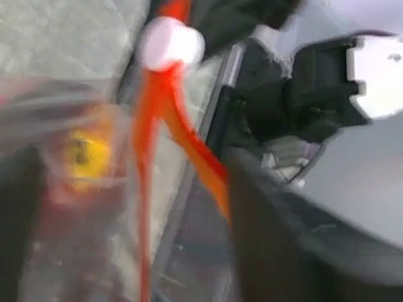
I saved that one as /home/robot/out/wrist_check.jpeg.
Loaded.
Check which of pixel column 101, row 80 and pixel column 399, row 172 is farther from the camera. pixel column 399, row 172
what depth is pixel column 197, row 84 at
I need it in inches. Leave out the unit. 21.4
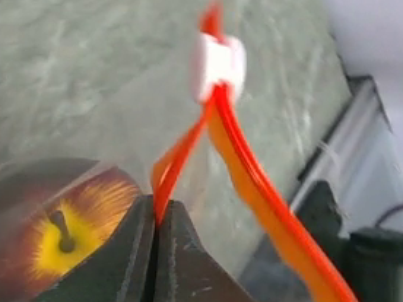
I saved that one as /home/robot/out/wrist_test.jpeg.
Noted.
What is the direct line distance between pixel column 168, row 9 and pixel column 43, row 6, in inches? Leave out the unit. 4.8
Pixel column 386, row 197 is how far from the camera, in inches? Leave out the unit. 30.6
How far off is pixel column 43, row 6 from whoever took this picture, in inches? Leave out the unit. 14.5
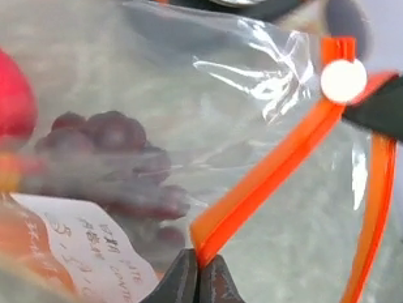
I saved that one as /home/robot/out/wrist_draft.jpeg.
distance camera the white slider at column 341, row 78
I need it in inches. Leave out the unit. 9.8
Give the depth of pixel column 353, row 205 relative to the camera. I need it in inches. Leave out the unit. 27.1
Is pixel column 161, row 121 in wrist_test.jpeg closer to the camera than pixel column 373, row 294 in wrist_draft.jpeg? yes
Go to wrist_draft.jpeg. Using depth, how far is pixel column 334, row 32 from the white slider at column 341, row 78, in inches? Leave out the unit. 13.8
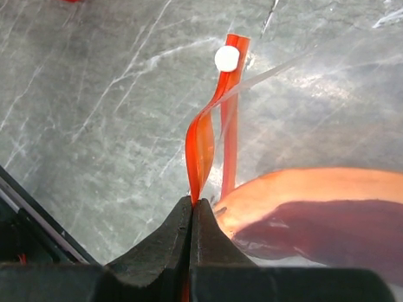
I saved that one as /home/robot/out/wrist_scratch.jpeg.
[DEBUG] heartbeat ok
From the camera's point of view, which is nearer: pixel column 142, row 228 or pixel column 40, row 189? pixel column 142, row 228
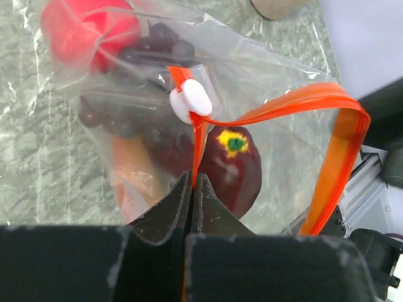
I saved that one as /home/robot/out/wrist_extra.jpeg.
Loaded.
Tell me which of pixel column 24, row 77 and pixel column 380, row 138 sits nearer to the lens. pixel column 380, row 138
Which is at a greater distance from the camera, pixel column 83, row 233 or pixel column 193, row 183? pixel column 193, row 183
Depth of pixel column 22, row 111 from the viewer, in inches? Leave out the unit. 11.4
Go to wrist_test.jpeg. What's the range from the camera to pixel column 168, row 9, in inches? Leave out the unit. 18.1
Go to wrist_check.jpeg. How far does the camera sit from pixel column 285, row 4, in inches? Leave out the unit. 7.9
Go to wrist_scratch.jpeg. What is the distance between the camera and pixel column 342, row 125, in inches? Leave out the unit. 11.2
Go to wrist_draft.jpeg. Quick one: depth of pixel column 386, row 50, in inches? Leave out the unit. 29.2
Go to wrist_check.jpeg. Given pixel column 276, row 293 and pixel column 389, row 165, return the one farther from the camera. pixel column 389, row 165
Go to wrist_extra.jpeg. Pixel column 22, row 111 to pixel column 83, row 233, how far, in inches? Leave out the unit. 12.2
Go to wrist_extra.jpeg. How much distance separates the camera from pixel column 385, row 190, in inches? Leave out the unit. 25.8
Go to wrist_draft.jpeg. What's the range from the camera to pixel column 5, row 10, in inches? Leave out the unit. 18.3
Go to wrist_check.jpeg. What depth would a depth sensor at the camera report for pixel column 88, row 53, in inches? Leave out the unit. 17.6
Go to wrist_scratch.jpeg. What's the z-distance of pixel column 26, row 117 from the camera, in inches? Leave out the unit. 20.6
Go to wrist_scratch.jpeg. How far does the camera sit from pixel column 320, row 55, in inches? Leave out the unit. 11.6
